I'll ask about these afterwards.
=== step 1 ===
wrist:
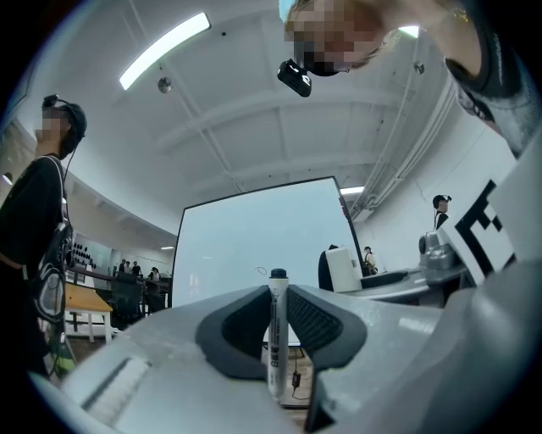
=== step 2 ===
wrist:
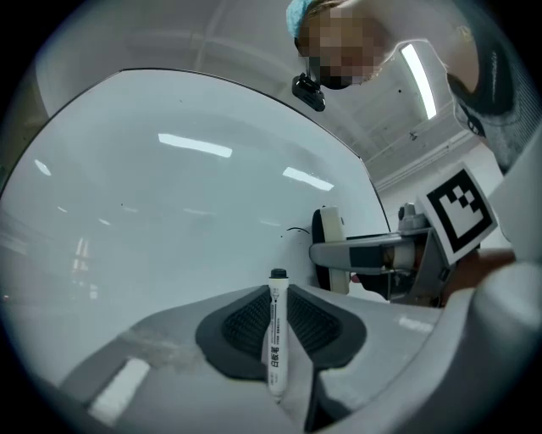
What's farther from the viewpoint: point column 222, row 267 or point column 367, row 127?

Point column 367, row 127.

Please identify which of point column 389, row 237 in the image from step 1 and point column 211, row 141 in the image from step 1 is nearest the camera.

Point column 211, row 141 in the image from step 1.

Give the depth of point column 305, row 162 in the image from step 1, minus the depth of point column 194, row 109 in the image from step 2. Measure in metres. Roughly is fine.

2.7 m.

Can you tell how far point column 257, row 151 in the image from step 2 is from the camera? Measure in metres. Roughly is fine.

0.2 m.

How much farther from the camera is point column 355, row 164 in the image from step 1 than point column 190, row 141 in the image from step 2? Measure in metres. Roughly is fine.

2.8 m.

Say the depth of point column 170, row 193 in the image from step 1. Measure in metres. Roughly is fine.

2.8 m.

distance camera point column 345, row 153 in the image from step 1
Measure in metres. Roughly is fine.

2.7 m.

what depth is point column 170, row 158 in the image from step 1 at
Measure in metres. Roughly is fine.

2.5 m.

